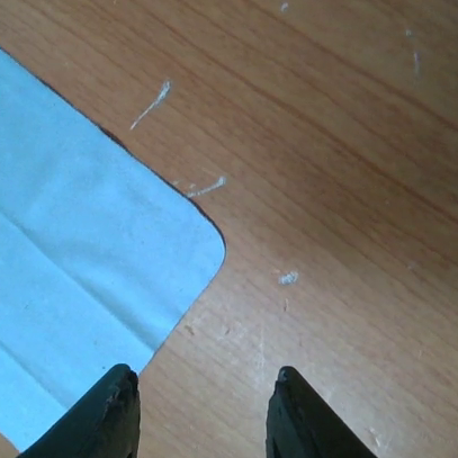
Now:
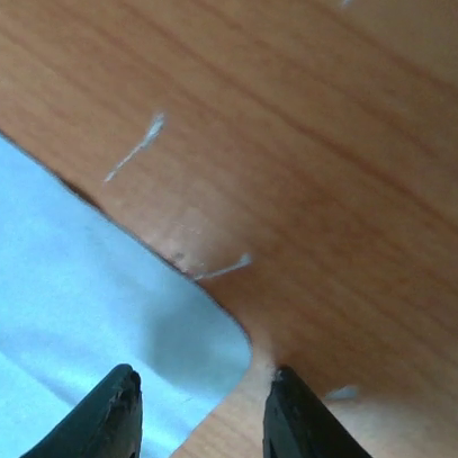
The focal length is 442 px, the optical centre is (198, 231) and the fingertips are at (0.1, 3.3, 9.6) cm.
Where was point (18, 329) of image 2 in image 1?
[63, 240]
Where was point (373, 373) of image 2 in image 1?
[306, 261]
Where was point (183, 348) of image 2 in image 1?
[178, 248]
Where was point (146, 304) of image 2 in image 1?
[154, 217]
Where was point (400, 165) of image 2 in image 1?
[317, 111]
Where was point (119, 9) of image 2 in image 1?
[144, 14]
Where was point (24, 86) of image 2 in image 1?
[80, 65]
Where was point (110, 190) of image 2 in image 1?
[133, 134]
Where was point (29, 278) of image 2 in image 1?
[74, 201]
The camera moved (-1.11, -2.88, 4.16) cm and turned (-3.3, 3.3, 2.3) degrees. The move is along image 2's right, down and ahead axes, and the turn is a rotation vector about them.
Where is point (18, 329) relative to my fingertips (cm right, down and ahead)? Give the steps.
Match in image 1: (63, 240)
Lens distortion: small
Corrected for the turn = (63, 240) rotated by (3.3, -3.3, -2.3) degrees = (35, 220)
Disparity in y = 220 - 329 = -109 px
Pixels from centre = 220 - 231 = -11 px
Depth = (focal length * move down - pixels from centre * move ahead) / disparity = (442 * (-2.88) - (-11) * 4.16) / (-109) = (-1272.96 - (-45.76)) / (-109) = -1227.2 / (-109) = 11.3 cm
Right of the camera = (x - centre x) * depth / focal length = (18 - 198) * 11.3 / 442 = -4.6 cm
Down from the camera = (y - centre y) * depth / focal length = (329 - 231) * 11.3 / 442 = 2.5 cm
From the fingertips = (right, down, depth) - fingertips = (-4.6, 2.5, 11.3) - (0.1, 3.3, 9.6) = (-4.7, -0.8, 1.7) cm
Between the fingers? no
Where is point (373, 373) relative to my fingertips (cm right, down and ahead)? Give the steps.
Match in image 1: (306, 261)
Lens distortion: small
Corrected for the turn = (306, 261) rotated by (3.3, -3.3, -2.3) degrees = (280, 231)
Disparity in y = 231 - 373 = -142 px
Pixels from centre = 231 - 231 = 0 px
Depth = (focal length * move down - pixels from centre * move ahead) / disparity = (442 * (-2.88) - 0 * 4.16) / (-142) = (-1272.96 - 0) / (-142) = -1272.96 / (-142) = 9.0 cm
Right of the camera = (x - centre x) * depth / focal length = (373 - 198) * 9.0 / 442 = 3.6 cm
Down from the camera = (y - centre y) * depth / focal length = (373 - 231) * 9.0 / 442 = 2.9 cm
From the fingertips = (right, down, depth) - fingertips = (3.6, 2.9, 9.0) - (0.1, 3.3, 9.6) = (3.5, -0.4, -0.6) cm
Between the fingers? maybe
